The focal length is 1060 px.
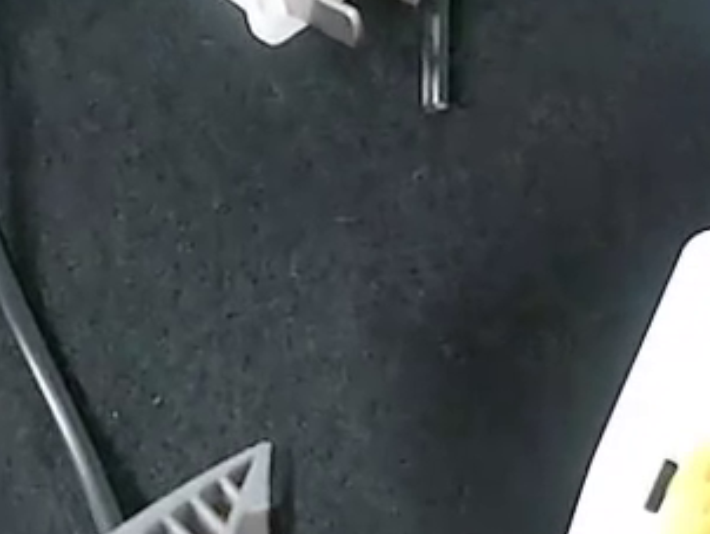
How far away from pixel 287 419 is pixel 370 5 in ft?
0.17

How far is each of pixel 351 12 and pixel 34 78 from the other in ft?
0.16

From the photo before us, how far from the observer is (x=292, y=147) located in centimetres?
13.4

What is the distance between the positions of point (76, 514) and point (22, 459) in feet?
0.04

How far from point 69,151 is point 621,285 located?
0.08 metres

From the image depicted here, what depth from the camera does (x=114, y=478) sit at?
139 mm

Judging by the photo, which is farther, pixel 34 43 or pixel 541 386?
pixel 34 43

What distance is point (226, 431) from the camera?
13.4 centimetres

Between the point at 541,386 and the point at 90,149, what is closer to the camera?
the point at 541,386

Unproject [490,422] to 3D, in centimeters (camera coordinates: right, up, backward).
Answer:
(1.6, -1.8, -12.1)

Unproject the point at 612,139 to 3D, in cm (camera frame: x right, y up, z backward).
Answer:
(2.9, 1.4, -12.0)

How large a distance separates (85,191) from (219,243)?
2.2cm

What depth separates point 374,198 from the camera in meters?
0.13

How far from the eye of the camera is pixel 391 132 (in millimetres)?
129

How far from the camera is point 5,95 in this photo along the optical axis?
5.96 inches

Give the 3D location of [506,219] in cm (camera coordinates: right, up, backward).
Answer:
(1.8, 0.5, -12.3)

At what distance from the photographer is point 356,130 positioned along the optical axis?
131 millimetres

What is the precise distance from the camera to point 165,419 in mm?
137

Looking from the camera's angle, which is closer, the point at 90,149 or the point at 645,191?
the point at 645,191

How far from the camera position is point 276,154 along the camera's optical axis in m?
0.14
